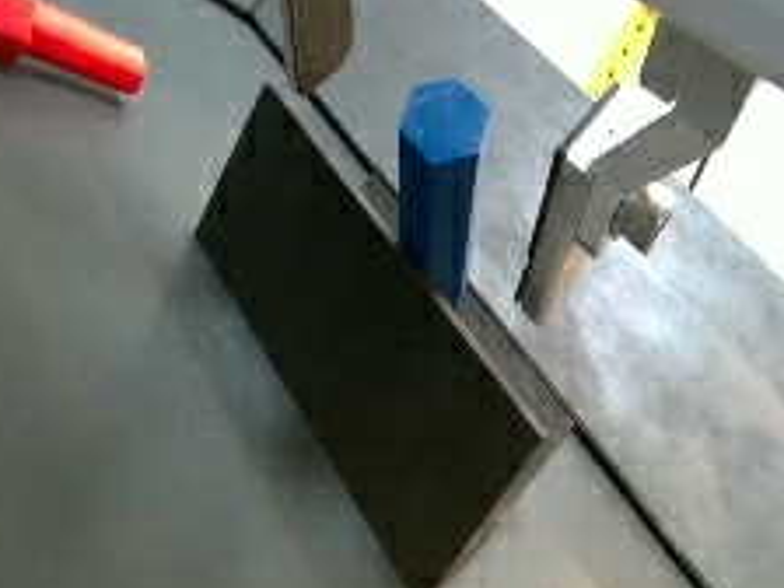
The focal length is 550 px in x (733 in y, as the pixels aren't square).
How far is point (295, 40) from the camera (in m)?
0.15
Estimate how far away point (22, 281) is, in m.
0.13
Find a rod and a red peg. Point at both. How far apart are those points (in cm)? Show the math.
Rod: at (442, 180), depth ~ 13.2 cm
Red peg: at (43, 22), depth ~ 18.3 cm
Offset in the image plane ~ 13.7 cm
Depth offset = 18.3 - 13.2 = 5.1 cm
Straight-line distance = sqrt(offset in the image plane**2 + depth offset**2) = sqrt(13.7**2 + 5.1**2) = 14.6 cm
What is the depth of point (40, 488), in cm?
9.7
